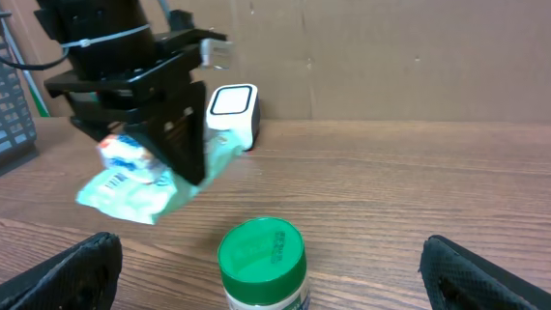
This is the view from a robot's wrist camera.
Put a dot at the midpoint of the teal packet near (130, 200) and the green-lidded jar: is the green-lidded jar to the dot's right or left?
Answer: right
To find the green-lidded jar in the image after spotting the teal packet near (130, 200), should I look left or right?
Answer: right
